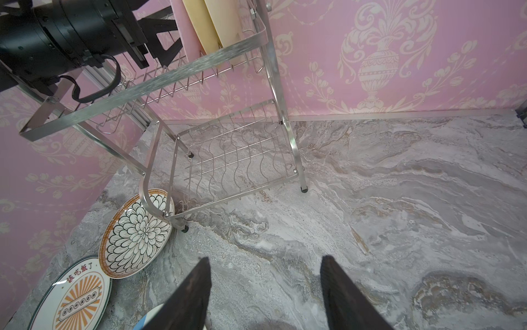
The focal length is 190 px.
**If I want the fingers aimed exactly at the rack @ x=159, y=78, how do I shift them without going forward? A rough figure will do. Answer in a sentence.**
Translate 0.11 m left and 0.07 m up.

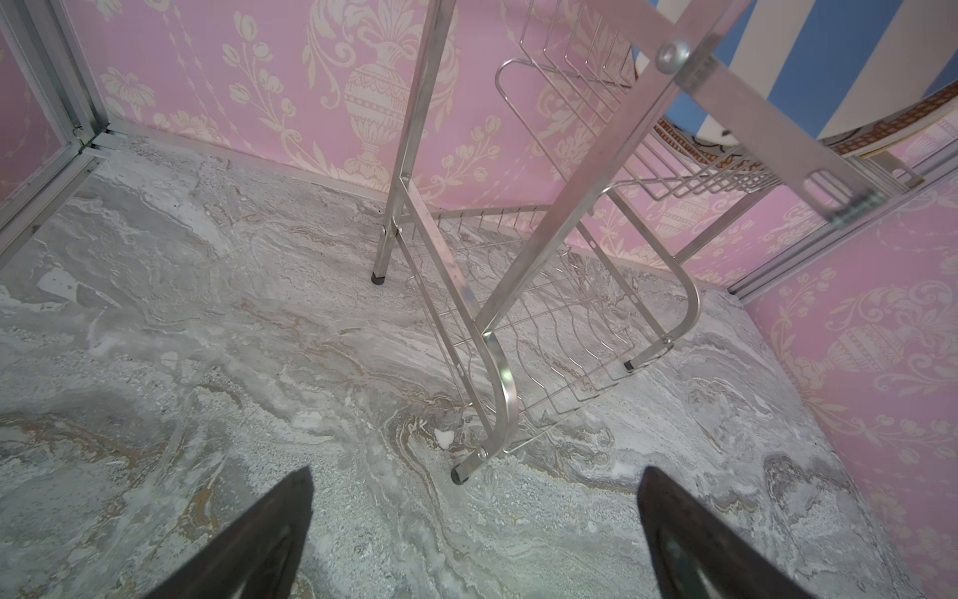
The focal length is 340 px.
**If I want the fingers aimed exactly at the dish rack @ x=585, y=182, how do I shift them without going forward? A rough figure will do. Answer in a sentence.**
Translate 0.05 m right and 0.06 m up.

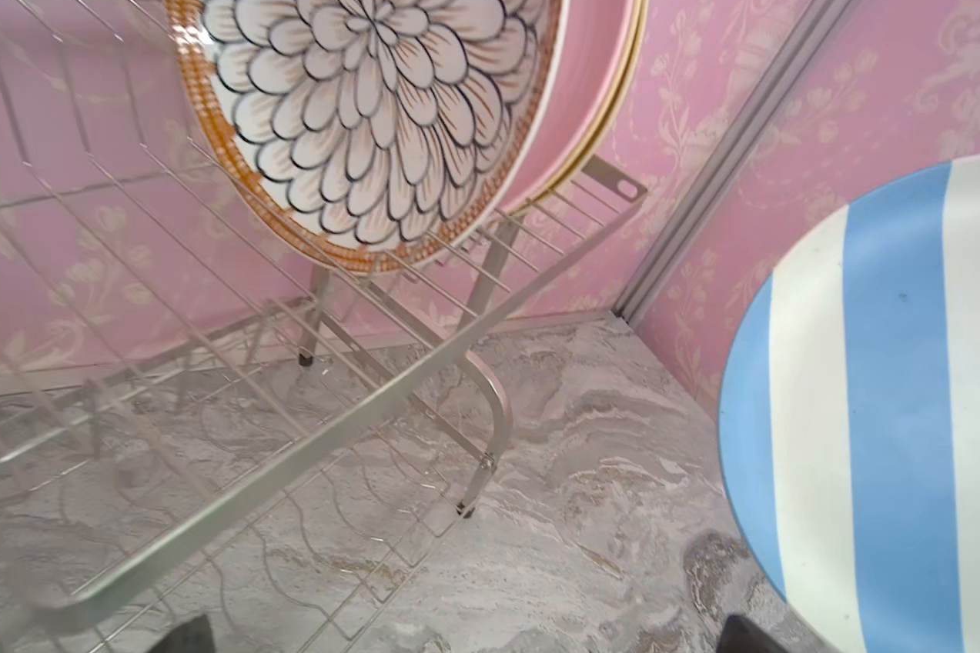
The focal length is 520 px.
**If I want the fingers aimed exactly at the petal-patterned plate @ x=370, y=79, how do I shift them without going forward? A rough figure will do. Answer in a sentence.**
Translate 0.04 m left and 0.08 m up.

